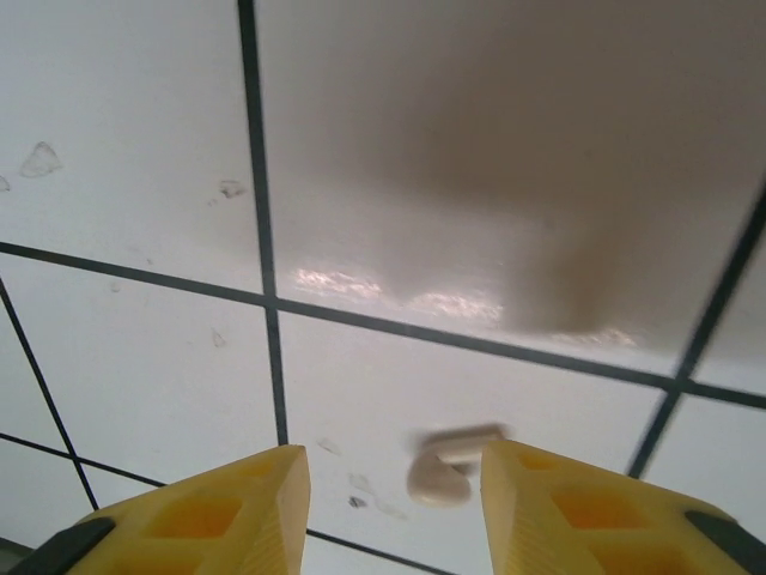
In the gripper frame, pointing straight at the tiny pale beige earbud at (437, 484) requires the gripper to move down.
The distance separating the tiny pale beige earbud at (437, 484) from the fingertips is 5.0 cm.
